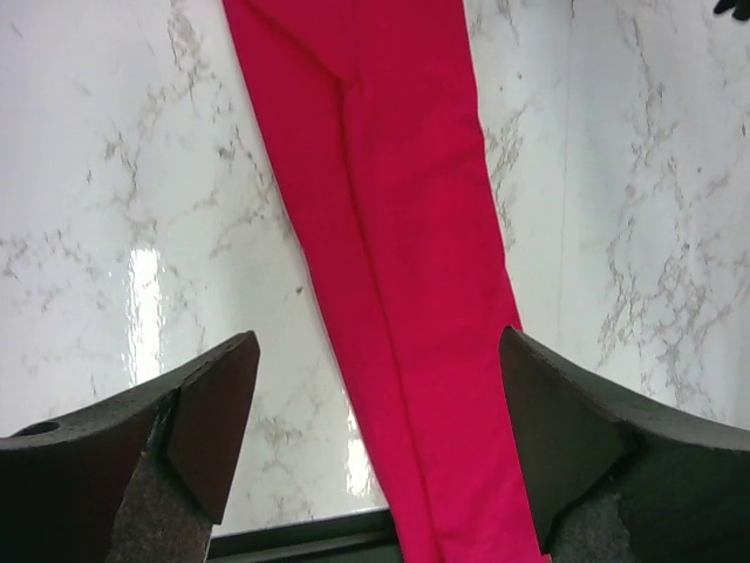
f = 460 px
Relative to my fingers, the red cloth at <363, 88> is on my left.
